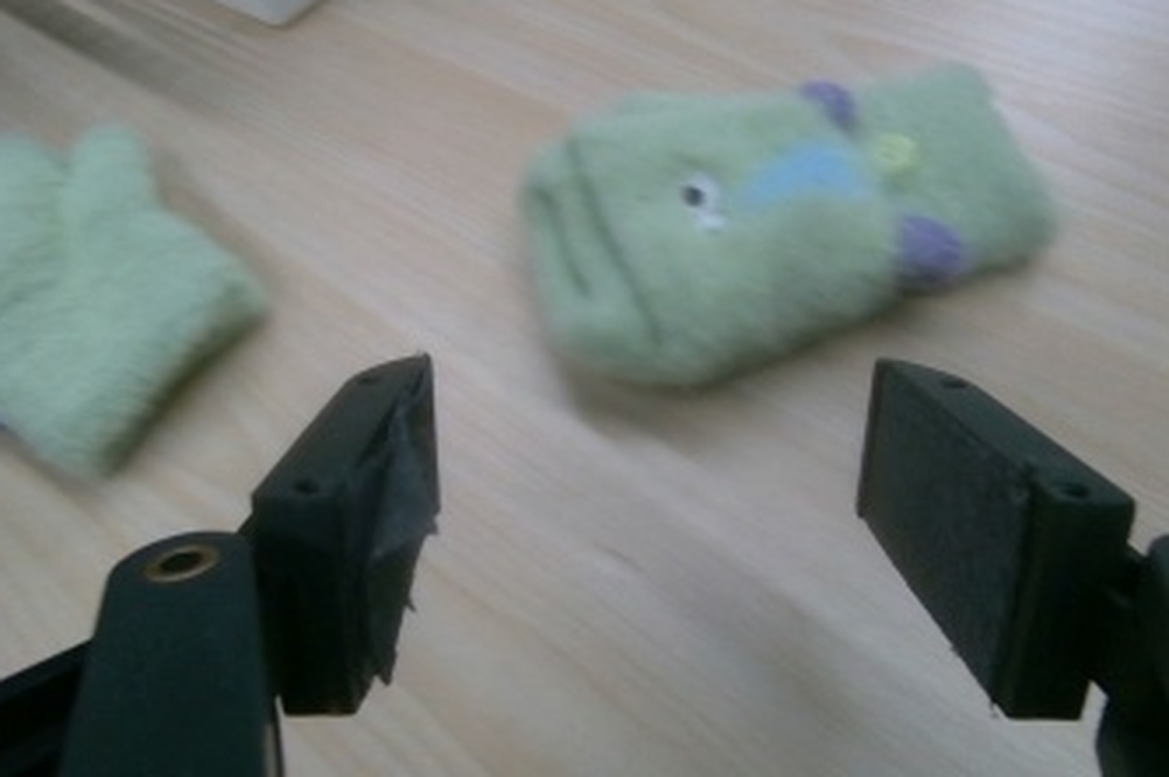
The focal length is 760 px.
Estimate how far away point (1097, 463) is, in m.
0.144
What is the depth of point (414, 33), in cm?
24.6
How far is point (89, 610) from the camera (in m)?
0.152
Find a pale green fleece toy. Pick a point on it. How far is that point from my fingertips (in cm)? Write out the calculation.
Where the fingertips would meet: pixel (639, 401), depth ≈ 11.2 cm
Pale green fleece toy: pixel (743, 215), depth ≈ 15.7 cm
Forward = object depth - fingertip depth = 15.7 - 11.2 = 4.5 cm
Right of the fingertips ≈ 2.5 cm
Down from the fingertips ≈ -3.6 cm
Straight-line distance = √(forward² + right² + down²) = √(4.5² + 2.5² + (-3.6)²) = 6.3 cm
